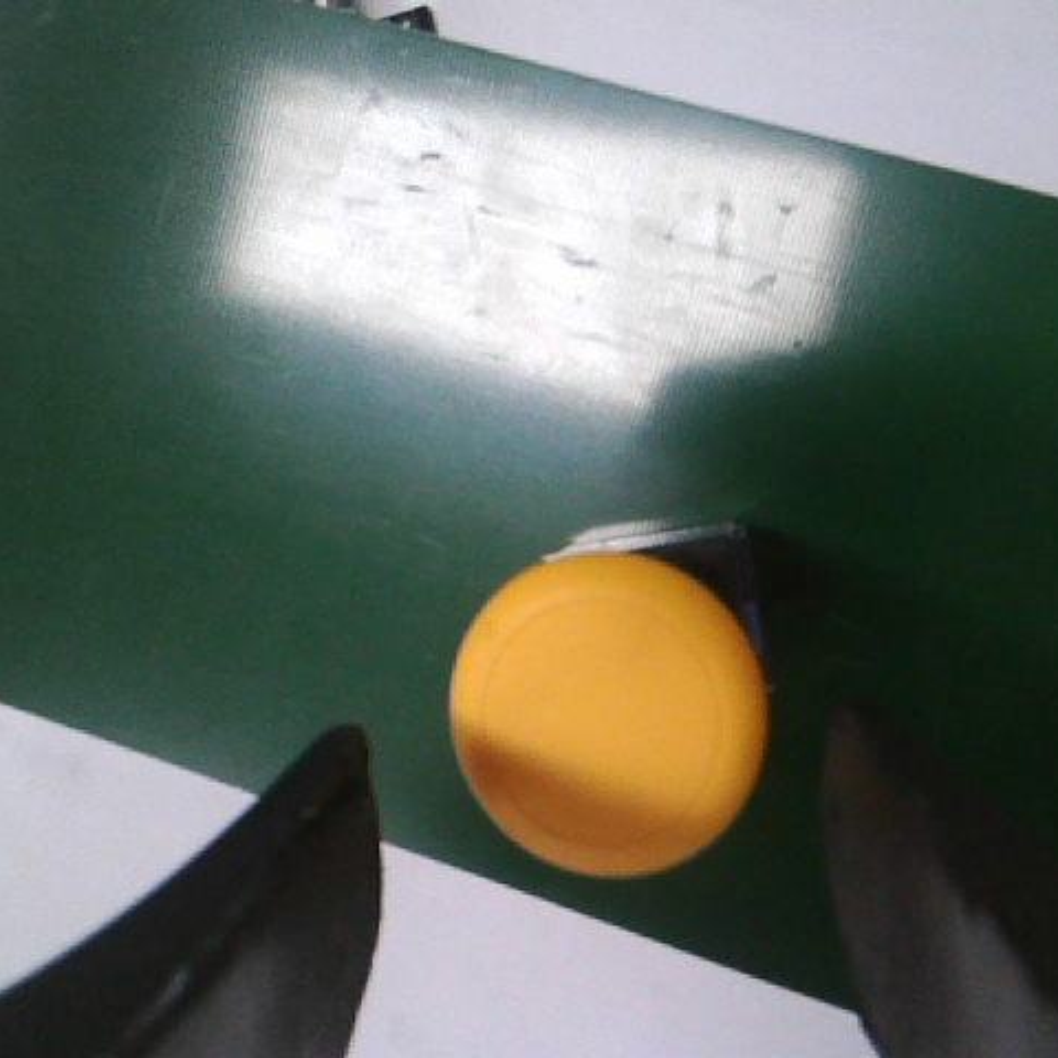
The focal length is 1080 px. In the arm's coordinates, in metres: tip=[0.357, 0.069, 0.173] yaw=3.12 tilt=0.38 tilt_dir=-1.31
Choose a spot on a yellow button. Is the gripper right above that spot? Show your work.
Yellow button: at (607, 677)
Spot straight below the gripper: (617, 800)
Offset right in the image ≈ 0.000 m
Offset up in the image ≈ 0.014 m
Image right, in the arm's axes = (cos(yaw), sin(yaw)) = (cos(3.12), sin(3.12)) = (-1.000, 0.022)
Image up, in the arm's axes = (-sin(yaw), cos(yaw)) = (-0.022, -1.000)
Move = offset right × image right + offset up × image up = 0.000 × (-1.000, 0.022) + 0.014 × (-0.022, -1.000) = (0.000, -0.014) m
New position = tip + move = (0.357, 0.069) + (0.000, -0.014) = (0.357, 0.055) m
Length of the move = √(0.000² + (-0.014)²) = 0.014 m
Lined up (within 0.02 m)? 0.014 < 0.02, so yes
